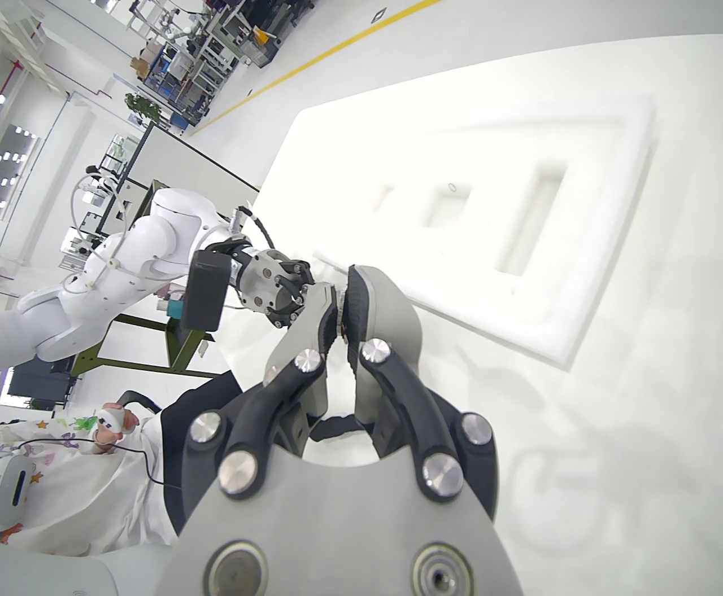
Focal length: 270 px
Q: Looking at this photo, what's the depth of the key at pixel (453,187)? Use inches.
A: 10.9 in
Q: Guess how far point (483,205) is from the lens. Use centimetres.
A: 24.9 cm
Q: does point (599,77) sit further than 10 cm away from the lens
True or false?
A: true
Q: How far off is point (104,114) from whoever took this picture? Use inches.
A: 180.9 in
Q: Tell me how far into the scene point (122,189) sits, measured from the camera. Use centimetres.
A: 146.5 cm
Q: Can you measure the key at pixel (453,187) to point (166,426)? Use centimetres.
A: 93.8 cm
